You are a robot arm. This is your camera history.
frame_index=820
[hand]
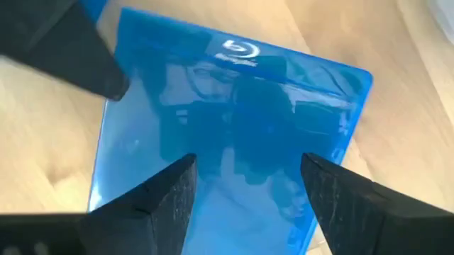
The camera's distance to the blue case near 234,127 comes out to 12.8 cm.
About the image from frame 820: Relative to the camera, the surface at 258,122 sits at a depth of 12.6 cm.
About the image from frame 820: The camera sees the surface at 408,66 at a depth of 11.8 cm.
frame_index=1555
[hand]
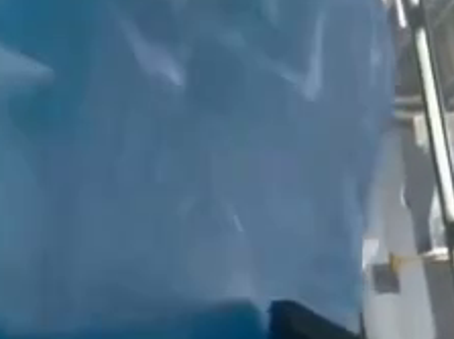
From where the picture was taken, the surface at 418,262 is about 376.4 cm away.
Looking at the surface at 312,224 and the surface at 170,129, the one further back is the surface at 312,224.
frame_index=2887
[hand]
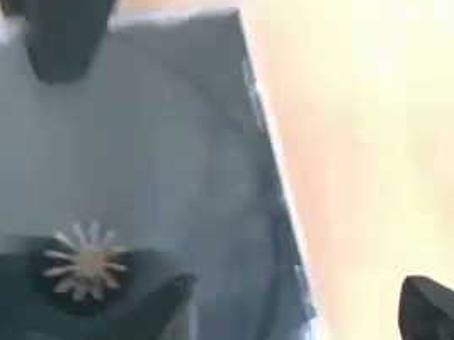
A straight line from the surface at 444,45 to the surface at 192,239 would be 19.0 cm long.
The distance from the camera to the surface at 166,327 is 8.2 cm.
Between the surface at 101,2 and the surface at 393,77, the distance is 16.2 cm.
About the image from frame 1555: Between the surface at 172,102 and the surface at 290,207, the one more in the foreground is the surface at 172,102.
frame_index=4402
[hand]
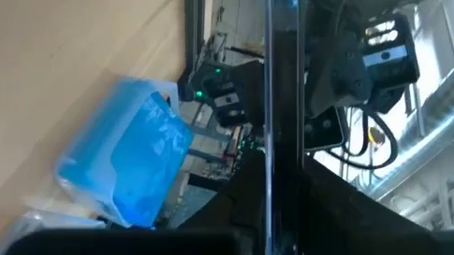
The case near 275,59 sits 7.9 cm from the camera.
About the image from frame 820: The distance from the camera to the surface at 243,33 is 12.5 cm.
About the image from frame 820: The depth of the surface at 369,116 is 12.4 cm.
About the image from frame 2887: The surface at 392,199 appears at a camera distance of 22.5 cm.
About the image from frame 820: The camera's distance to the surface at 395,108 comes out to 12.2 cm.
